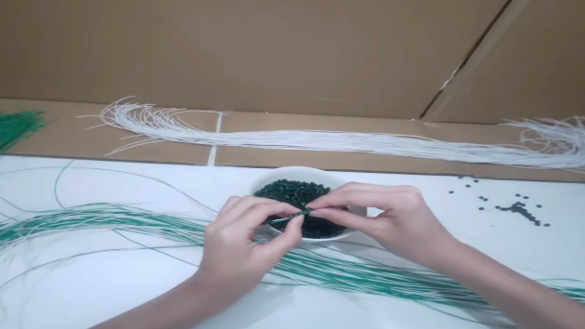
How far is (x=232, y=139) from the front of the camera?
0.408 m

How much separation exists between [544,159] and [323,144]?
30.9 centimetres

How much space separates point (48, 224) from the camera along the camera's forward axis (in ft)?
0.826

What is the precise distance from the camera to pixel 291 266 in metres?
0.268

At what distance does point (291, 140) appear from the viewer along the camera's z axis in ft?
1.391

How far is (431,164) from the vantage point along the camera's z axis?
1.404ft

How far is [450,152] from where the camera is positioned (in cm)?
44.8

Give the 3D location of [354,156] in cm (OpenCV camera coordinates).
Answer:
(8.0, -1.5, 40.9)

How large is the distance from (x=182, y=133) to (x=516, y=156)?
471mm

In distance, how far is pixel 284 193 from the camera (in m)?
0.314

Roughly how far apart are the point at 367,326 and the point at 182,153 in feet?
1.026

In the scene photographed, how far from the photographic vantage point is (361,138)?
0.446m

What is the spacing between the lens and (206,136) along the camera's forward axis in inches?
15.89

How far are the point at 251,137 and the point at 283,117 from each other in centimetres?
11.6

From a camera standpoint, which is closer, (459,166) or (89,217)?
(89,217)

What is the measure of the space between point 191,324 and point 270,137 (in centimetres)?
30.7

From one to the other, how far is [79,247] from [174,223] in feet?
0.299

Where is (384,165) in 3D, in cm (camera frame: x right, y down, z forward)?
(11.7, 0.3, 40.8)

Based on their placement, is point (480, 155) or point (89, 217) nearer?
point (89, 217)

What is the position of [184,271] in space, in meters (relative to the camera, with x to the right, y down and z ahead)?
(-0.100, 0.131, 0.258)
